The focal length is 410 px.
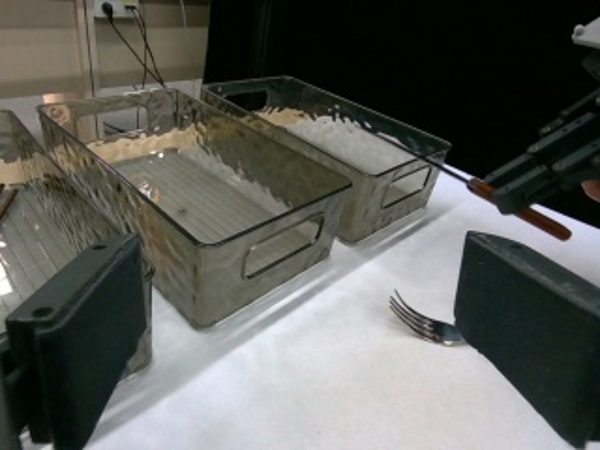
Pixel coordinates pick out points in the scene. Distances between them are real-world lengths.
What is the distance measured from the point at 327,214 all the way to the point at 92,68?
1.493 meters

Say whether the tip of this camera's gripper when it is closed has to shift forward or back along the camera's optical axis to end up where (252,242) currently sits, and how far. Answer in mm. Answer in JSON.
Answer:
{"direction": "forward", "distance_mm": 150}

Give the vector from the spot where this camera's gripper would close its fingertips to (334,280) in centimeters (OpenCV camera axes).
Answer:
(2.7, 4.1, 23.7)

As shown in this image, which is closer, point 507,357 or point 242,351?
point 507,357

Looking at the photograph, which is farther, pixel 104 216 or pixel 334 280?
pixel 334 280

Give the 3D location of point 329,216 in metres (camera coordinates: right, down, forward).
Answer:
(0.022, -0.007, 0.328)

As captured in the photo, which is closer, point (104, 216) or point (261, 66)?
point (104, 216)

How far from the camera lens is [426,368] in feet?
0.949

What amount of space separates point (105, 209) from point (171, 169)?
14.2 cm

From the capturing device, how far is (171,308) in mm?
288

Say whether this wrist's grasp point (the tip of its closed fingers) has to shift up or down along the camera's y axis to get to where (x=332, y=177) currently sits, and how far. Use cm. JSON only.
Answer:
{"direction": "up", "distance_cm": 4.7}

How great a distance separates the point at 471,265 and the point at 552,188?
0.260 meters

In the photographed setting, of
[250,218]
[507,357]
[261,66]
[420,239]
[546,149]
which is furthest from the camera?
[261,66]

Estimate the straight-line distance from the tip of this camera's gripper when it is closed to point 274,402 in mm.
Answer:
167

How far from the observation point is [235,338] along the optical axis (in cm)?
27.8

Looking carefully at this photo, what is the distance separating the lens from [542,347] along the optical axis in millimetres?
76

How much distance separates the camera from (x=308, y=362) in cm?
27.4

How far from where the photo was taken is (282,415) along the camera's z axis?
0.783 feet

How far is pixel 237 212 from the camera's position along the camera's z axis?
404mm

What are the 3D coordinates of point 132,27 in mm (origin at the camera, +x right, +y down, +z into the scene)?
(-640, -755, 1492)

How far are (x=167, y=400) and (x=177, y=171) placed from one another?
0.924ft

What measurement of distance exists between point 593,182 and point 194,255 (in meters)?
0.284

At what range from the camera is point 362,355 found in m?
0.288

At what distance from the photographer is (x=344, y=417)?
24.5 cm

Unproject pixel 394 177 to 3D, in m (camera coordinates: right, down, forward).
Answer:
(0.085, -0.044, 0.377)

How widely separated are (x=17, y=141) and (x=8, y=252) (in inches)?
4.32

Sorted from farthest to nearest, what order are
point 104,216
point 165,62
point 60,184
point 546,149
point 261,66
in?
point 165,62 > point 261,66 > point 546,149 > point 60,184 > point 104,216
